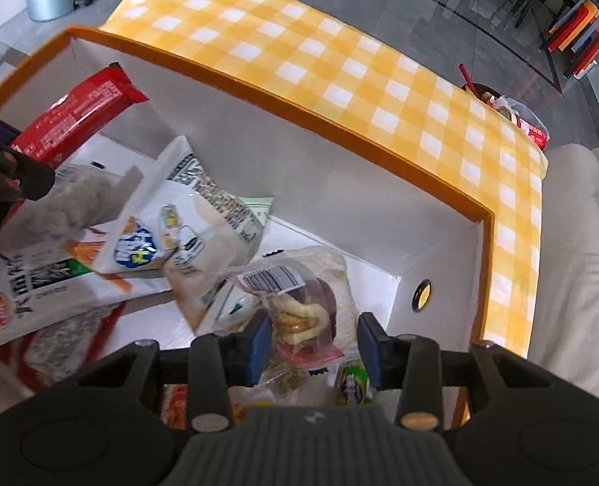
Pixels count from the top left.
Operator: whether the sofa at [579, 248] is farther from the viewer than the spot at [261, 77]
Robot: yes
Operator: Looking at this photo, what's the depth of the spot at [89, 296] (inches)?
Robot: approximately 7.0 in
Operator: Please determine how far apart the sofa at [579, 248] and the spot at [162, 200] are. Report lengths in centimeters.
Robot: approximately 57.6 cm
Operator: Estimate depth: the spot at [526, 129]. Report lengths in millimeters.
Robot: approximately 634 mm
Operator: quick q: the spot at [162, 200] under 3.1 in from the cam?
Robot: no
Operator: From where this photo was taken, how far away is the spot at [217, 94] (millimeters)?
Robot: approximately 178 mm
